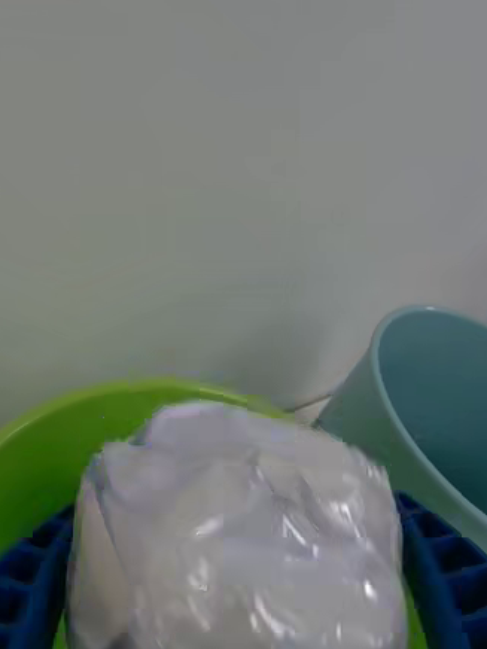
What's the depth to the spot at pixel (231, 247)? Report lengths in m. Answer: 0.331 metres
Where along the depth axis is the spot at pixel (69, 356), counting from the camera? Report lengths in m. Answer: 0.312 metres
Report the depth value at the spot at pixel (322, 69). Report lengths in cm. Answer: 27.4 centimetres
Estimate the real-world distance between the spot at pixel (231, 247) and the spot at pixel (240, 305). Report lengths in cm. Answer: 5.8 centimetres
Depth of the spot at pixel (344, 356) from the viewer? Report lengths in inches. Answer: 21.6 inches
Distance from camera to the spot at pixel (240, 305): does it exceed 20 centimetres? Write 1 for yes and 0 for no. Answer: 1
